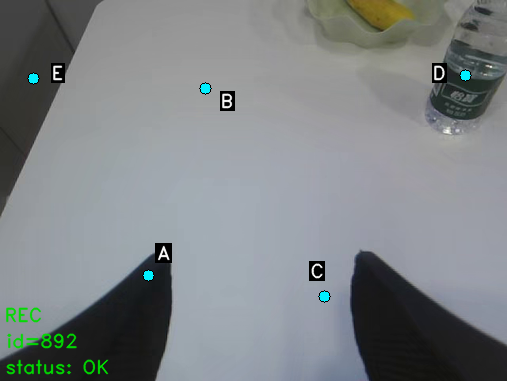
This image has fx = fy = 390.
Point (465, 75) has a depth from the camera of 375 mm.
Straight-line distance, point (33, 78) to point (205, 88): 498 mm.
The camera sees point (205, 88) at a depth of 505 mm.
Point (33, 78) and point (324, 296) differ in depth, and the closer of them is point (324, 296).
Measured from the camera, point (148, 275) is 100 mm away.
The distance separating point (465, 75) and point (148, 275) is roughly 378 mm.
